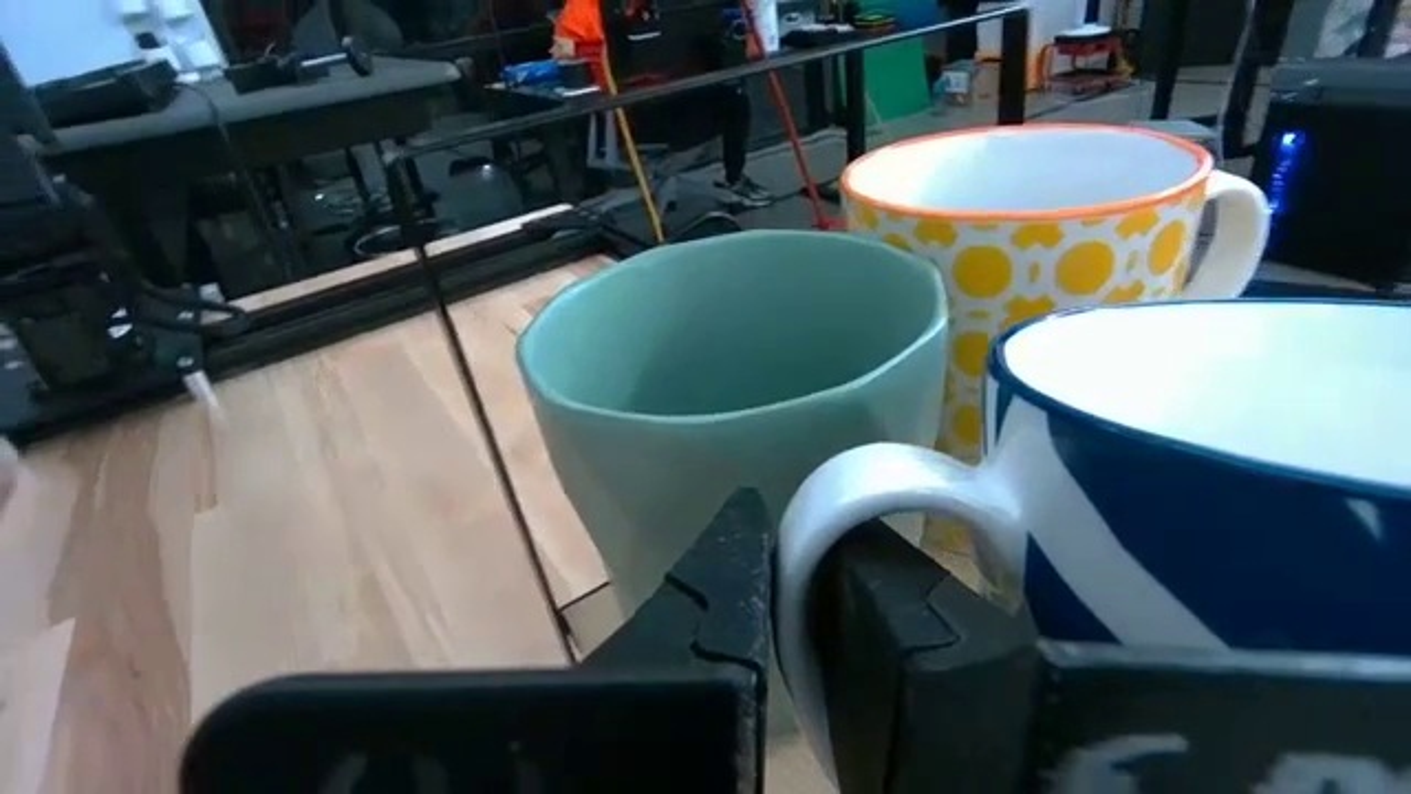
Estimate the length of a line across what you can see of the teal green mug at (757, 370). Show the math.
True span ≈ 8.6 cm
Opposite edges: (556, 471), (940, 279)
Span in pixels = √((940 - 556)² + (471 - 279)²) = 429 px
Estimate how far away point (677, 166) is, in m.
3.372
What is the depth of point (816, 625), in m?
0.087
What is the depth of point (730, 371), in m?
0.189
